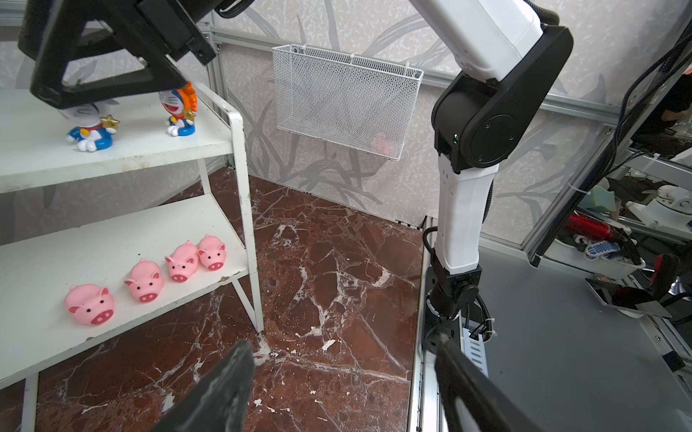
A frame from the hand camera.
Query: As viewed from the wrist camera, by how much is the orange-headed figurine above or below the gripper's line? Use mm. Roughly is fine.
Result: up: 76 mm
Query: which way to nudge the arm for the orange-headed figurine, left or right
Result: left
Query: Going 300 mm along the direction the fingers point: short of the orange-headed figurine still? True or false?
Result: false
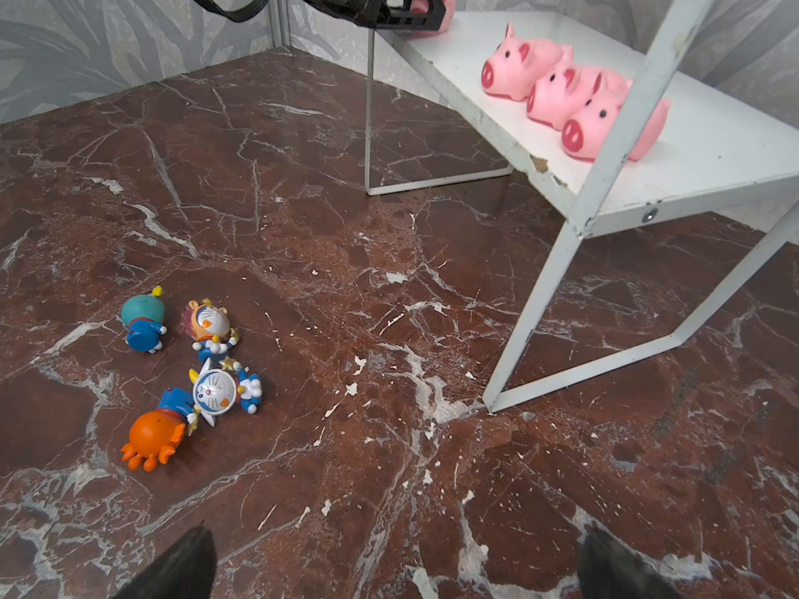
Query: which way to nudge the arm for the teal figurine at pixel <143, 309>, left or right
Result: left
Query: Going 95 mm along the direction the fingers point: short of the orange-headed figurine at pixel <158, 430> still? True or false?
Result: true
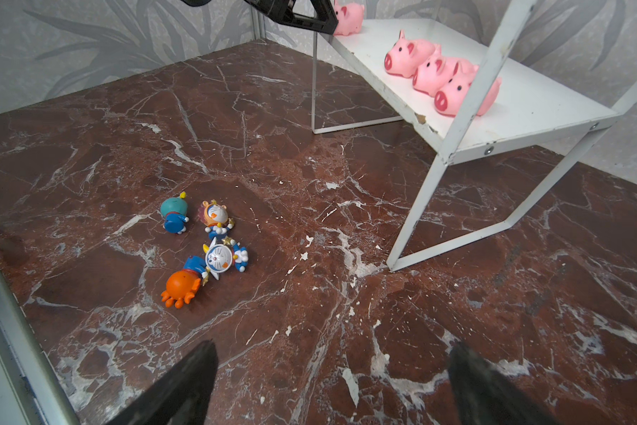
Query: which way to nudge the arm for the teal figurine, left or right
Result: left
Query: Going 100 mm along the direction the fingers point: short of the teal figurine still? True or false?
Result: true
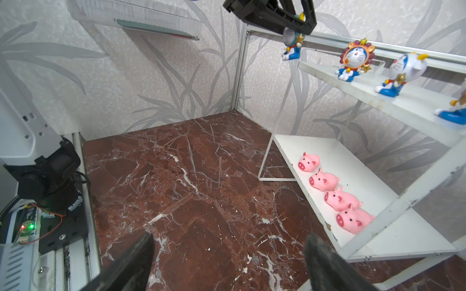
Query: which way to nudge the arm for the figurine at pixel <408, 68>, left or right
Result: right
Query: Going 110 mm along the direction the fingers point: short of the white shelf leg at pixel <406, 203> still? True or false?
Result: false
